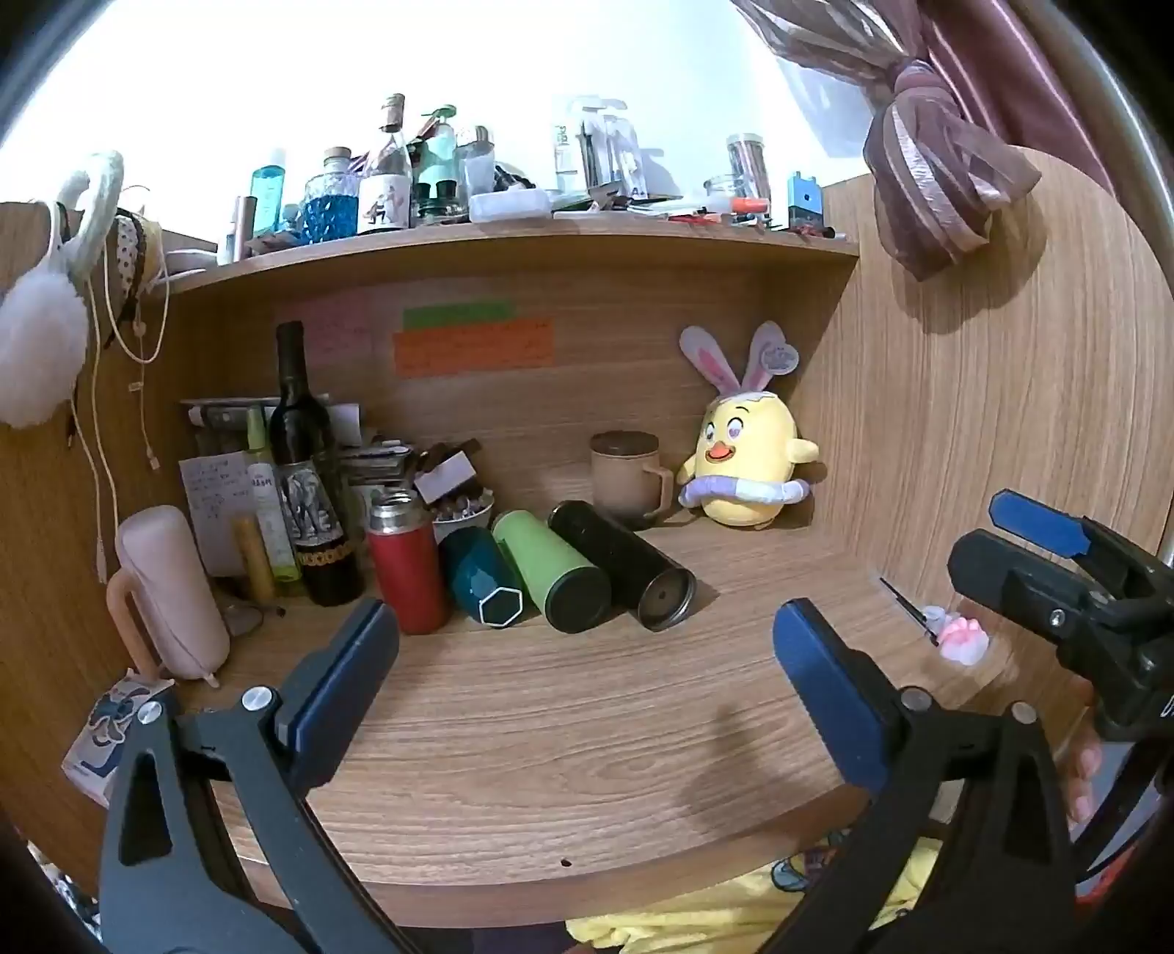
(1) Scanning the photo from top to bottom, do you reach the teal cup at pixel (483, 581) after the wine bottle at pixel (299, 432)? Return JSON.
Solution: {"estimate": "yes"}
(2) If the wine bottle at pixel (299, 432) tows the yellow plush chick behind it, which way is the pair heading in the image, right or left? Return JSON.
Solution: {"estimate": "left"}
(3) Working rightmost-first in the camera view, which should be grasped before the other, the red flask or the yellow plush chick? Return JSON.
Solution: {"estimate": "the yellow plush chick"}
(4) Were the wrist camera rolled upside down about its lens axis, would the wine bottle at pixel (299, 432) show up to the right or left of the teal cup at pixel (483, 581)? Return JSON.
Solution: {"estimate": "right"}
